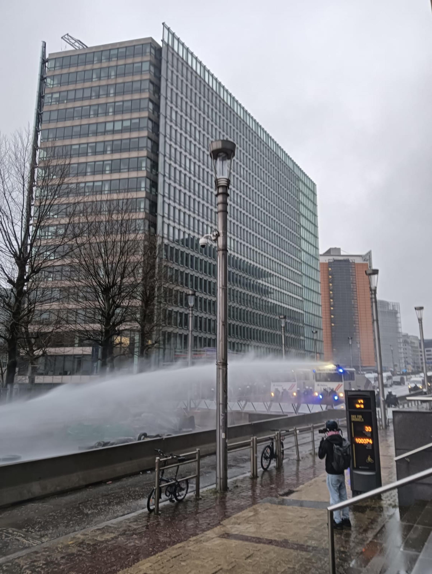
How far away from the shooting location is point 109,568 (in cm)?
581

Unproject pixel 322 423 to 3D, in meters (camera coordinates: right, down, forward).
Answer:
(5.84, 7.52, 24.72)

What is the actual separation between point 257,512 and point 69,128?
67500mm

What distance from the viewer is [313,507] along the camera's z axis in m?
8.65

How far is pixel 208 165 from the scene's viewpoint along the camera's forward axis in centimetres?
7831

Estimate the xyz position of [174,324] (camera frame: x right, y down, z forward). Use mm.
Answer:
(-5800, 5180, 62125)

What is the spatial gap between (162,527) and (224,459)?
3051 mm

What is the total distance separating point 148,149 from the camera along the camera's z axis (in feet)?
210

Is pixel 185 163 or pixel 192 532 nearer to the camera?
pixel 192 532

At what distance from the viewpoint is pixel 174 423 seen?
2227 centimetres

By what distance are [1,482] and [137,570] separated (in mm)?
4832

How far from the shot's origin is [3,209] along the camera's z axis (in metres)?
18.9

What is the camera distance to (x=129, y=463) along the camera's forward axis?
12320 millimetres

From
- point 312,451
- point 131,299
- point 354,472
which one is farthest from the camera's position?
point 131,299

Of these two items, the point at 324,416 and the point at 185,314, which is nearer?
the point at 324,416

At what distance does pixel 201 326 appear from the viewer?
70.1 m

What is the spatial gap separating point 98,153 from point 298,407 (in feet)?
160

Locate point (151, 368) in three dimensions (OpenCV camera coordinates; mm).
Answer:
(-6416, 8069, 44656)

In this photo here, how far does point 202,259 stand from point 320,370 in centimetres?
3203

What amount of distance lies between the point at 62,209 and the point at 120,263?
4.81m

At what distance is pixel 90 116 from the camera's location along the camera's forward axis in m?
65.7

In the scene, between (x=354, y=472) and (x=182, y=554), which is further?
(x=354, y=472)

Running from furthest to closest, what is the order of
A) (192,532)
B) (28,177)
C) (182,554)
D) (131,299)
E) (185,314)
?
(185,314) → (131,299) → (28,177) → (192,532) → (182,554)
